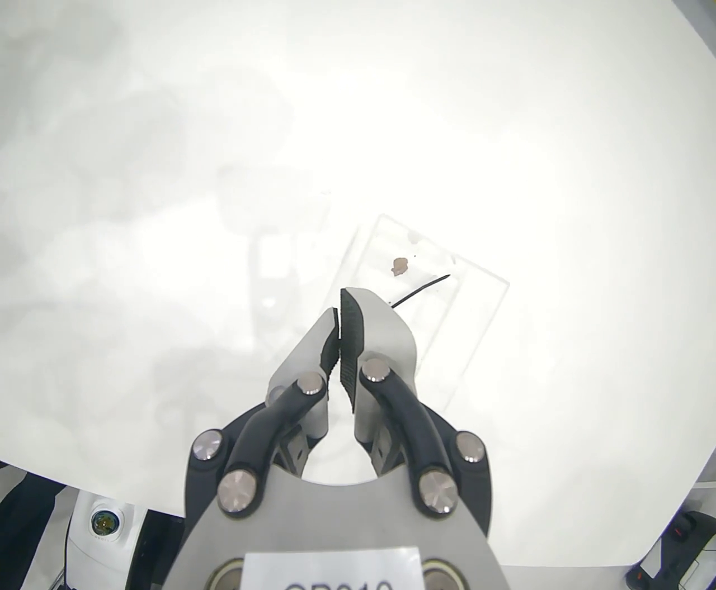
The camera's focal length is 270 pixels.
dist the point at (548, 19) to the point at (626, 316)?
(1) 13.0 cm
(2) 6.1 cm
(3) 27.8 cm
(3) 27.8 cm

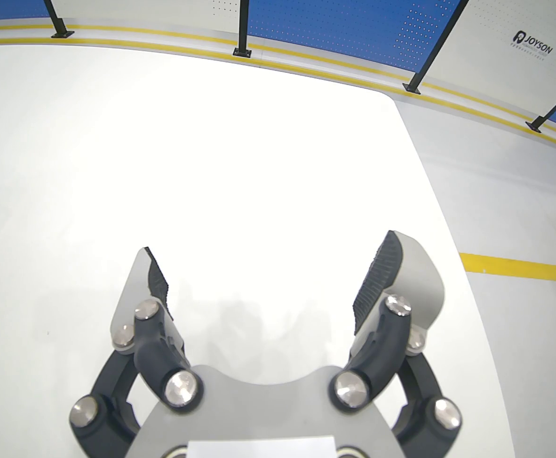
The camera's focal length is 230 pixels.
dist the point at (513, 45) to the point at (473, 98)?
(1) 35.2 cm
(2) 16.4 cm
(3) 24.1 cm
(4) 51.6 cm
(4) 51.6 cm

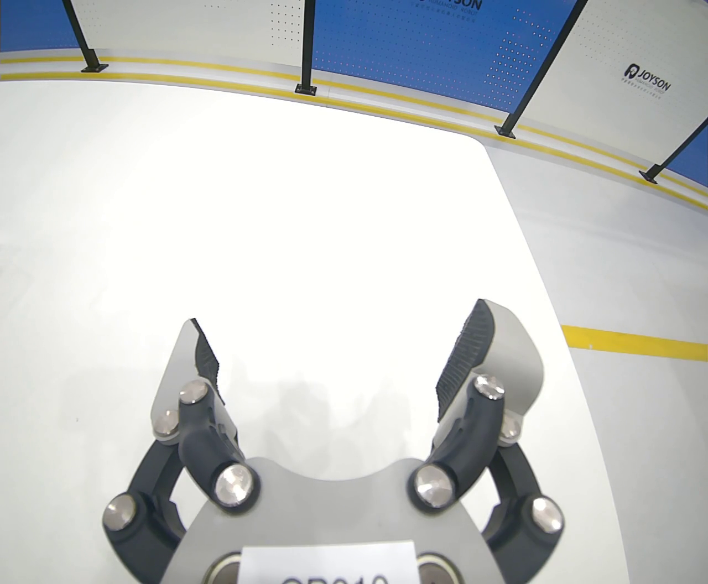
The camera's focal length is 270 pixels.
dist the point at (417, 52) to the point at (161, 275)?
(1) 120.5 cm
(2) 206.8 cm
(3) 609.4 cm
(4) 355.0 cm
(2) 206.8 cm

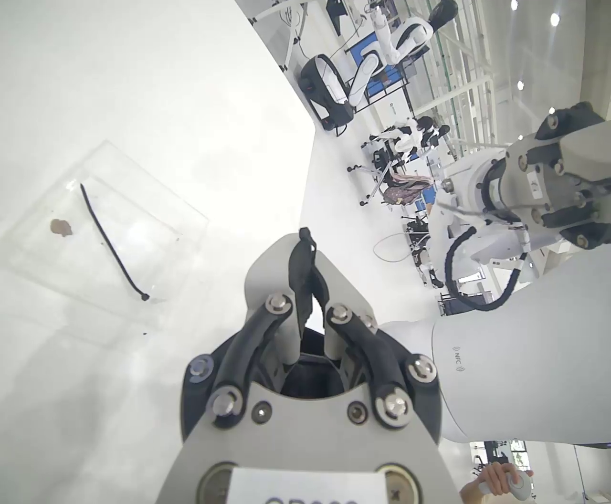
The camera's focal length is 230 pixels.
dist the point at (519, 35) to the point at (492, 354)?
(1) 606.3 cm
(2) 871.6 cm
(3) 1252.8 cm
(1) 606.3 cm

